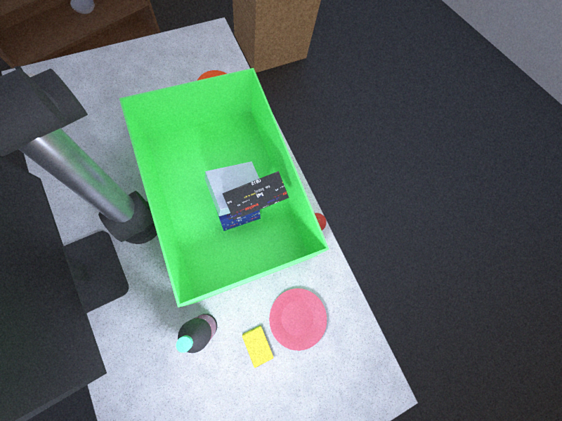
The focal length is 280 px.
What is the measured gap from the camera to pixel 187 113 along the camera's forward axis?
3.135 ft

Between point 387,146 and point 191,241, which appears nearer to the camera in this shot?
point 191,241

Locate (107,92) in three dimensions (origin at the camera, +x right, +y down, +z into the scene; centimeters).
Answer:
(-63.6, -43.2, 104.0)

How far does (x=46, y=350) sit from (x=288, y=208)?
71.3cm

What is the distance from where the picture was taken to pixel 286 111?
2.034 meters

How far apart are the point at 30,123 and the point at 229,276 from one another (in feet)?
2.024

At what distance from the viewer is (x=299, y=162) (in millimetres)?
1935

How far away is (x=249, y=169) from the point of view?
90.6 cm

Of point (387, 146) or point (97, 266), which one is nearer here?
point (97, 266)

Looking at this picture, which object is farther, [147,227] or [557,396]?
[557,396]

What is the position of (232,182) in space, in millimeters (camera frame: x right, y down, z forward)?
(-147, -85, 868)

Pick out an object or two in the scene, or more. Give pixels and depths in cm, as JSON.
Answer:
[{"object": "box", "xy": [256, 195], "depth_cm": 81.8}, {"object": "bottle", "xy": [196, 333], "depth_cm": 64.6}, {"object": "plate", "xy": [298, 319], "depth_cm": 89.8}, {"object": "monitor", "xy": [47, 299], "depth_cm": 62.0}]

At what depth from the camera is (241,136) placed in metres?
1.051

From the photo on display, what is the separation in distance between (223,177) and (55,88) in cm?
43.2

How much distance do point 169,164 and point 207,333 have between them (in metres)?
0.590

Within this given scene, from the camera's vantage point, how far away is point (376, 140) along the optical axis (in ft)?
6.732

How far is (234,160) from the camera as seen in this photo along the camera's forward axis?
1022mm

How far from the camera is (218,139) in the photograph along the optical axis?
1037 millimetres
